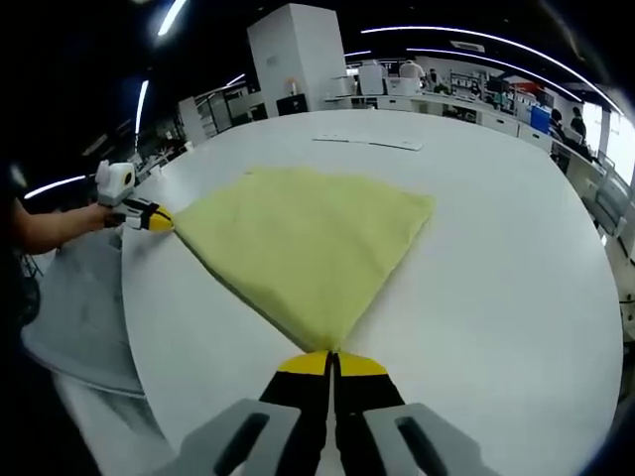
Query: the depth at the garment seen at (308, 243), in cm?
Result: 19.6
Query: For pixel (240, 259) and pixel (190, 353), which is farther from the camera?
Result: pixel (240, 259)
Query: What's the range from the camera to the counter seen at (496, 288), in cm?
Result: 13.6
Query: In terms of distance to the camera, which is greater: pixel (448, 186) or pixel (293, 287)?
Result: pixel (448, 186)
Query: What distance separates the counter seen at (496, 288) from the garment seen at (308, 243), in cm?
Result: 17.9
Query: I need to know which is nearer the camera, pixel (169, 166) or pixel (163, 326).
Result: pixel (163, 326)
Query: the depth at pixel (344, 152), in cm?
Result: 40.2
